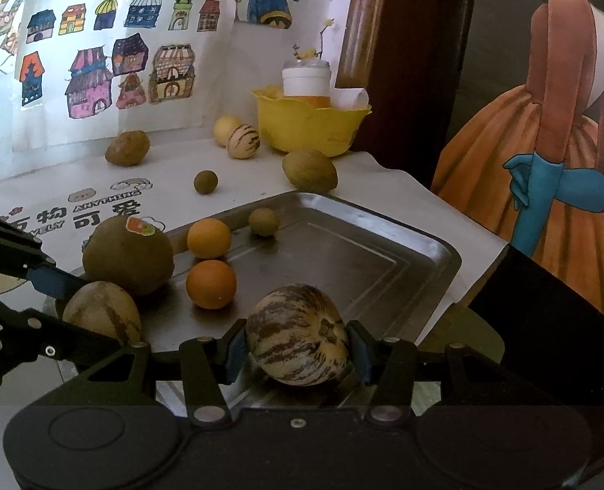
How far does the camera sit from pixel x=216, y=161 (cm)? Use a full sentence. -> Seen from the camera, pixel x=216, y=161 lies at a depth of 43.5 cm.
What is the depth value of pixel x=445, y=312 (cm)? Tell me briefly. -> By my estimate, pixel x=445, y=312 is 22.6 cm from the camera.
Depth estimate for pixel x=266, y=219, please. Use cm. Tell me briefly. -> The range from the camera to pixel x=266, y=219 is 26.8 cm.
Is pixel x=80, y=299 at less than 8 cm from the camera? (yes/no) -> no
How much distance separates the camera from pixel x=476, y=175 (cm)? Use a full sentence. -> In this image, the depth of pixel x=476, y=175 is roughly 59.8 cm.
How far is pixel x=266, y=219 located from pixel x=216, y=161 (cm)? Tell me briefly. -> The distance separating pixel x=266, y=219 and pixel x=216, y=161 is roughly 22.0 cm.
